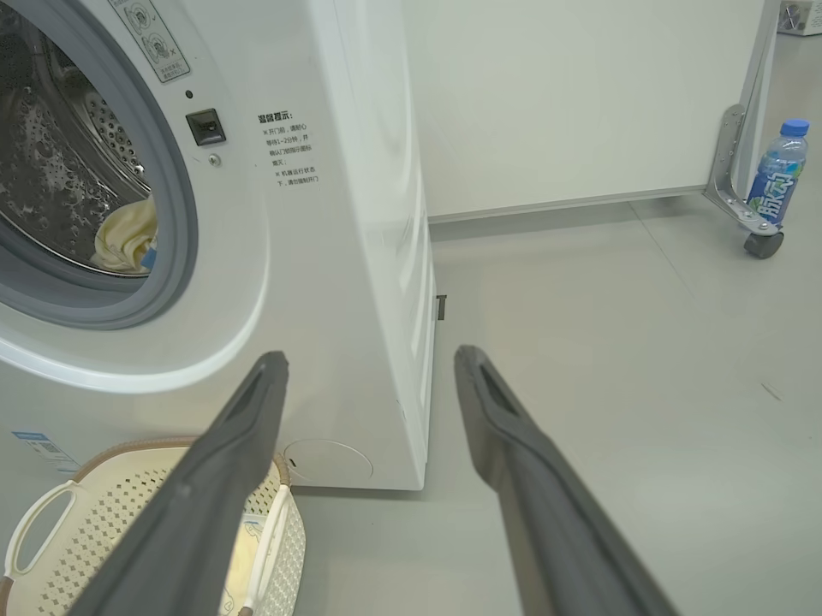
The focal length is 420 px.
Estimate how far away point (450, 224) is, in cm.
108.1
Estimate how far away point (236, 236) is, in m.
0.343
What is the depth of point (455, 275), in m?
0.910
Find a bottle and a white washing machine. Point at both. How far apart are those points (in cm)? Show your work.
Bottle: pixel (782, 163), depth: about 71.0 cm
White washing machine: pixel (28, 112), depth: about 56.2 cm
Difference across the image: about 119.5 cm
Depth difference = 71.0 - 56.2 = 14.8 cm
Distance = sqrt(difference across the image^2 + depth difference^2) = sqrt(119.5^2 + 14.8^2) = 120.4 cm
